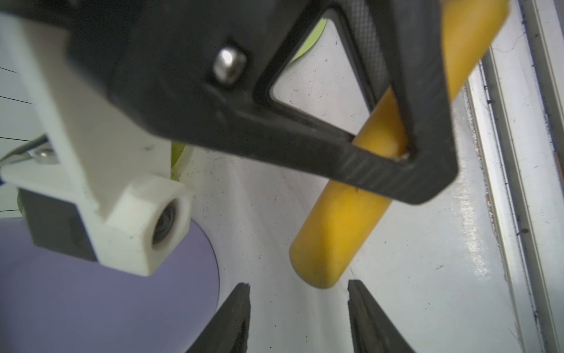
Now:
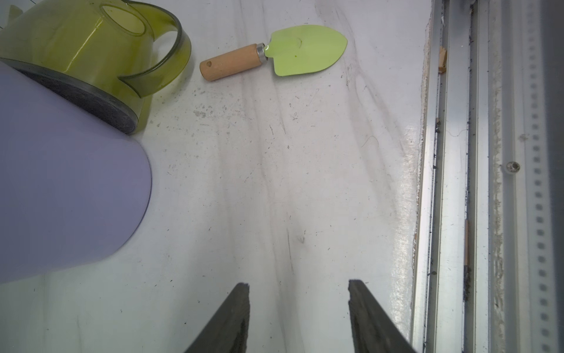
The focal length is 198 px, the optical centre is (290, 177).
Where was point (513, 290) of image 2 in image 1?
out of view
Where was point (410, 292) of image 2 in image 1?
[500, 262]
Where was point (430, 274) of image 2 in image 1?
[520, 233]
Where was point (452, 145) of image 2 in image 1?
[508, 64]
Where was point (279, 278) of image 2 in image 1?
[343, 286]
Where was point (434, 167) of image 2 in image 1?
[489, 101]
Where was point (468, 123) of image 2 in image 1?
[523, 23]
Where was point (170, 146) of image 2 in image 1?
[197, 191]
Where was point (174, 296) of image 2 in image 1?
[251, 326]
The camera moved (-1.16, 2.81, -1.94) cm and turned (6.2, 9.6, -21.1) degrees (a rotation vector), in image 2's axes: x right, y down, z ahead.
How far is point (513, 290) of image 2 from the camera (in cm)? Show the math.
Match in image 1: out of view, so can't triangulate
Depth: about 17.2 cm
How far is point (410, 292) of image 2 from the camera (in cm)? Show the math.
Match in image 1: (500, 262)
Lens distortion: small, but non-square pixels can throw off triangulation
Depth: about 18.3 cm
